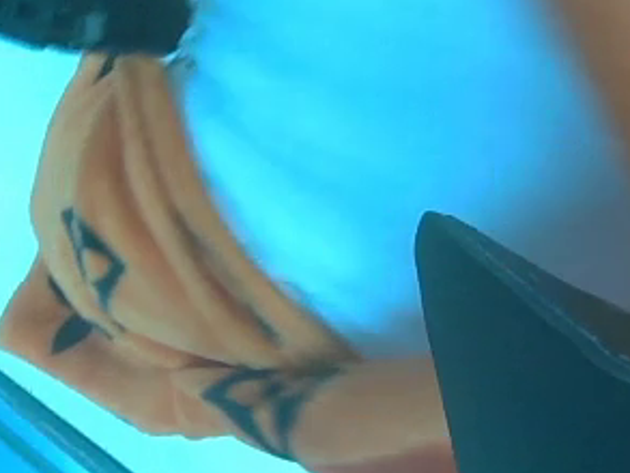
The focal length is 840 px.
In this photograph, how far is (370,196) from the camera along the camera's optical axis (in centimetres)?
29.2

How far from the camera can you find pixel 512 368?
0.364 feet

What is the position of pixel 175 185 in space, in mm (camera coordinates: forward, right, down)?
(325, -55, -20)

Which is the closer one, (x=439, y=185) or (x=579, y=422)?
(x=579, y=422)

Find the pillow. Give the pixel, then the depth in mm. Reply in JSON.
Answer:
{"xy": [375, 72], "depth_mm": 282}

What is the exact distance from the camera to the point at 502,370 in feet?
0.38

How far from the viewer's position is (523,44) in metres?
0.26

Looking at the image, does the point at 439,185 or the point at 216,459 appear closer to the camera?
the point at 439,185

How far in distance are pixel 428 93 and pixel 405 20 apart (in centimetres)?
2.5

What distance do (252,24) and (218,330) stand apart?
11.9cm

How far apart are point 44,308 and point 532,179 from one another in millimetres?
240

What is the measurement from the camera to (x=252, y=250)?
0.32m

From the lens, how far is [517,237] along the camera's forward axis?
10.97 inches

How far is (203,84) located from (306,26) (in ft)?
0.16

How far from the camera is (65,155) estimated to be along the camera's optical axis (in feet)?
1.13

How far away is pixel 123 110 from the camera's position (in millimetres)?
330

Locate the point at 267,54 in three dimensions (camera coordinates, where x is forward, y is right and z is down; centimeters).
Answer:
(29.4, -1.7, -6.5)

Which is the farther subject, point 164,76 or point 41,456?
point 41,456
